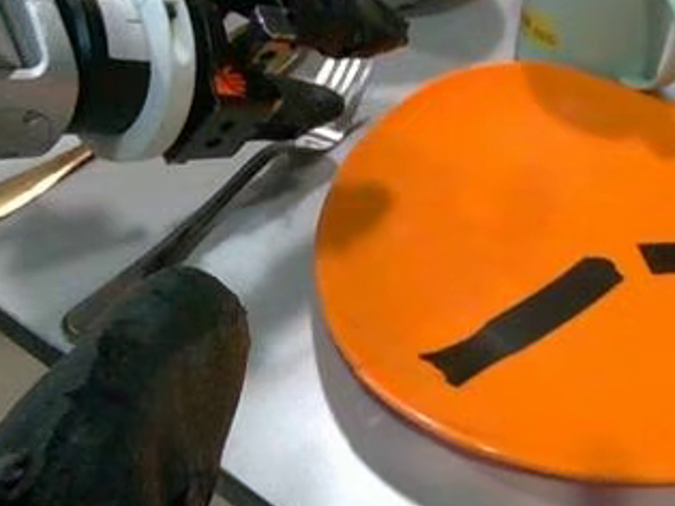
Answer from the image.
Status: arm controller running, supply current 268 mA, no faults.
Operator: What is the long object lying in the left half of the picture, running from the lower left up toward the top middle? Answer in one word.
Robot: Fork
Operator: Depth to the point located at (x=11, y=187), please. No need to be exact. Answer in a sentence.
Robot: The image puts the point located at (x=11, y=187) at a depth of 36 centimetres.
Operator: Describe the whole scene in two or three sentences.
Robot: A robot's gripper is over a white table, close to a silver fork with a dark-looking handle. A large round orange plate with black strips on it fills the right side, and part of a pale green cup or mug shows behind it. A gold-coloured utensil is partly visible at the left edge.
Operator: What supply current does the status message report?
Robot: The reported supply current is 268 mA.
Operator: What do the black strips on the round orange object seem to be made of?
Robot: They seem to be made of black tape.
Operator: which is nearer, the spot at pixel (x=478, y=333) or the spot at pixel (x=260, y=204)
Answer in a sentence.
Robot: Checking the spot at pixel (x=478, y=333) against the spot at pixel (x=260, y=204), the one with less depth is the spot at pixel (x=478, y=333).
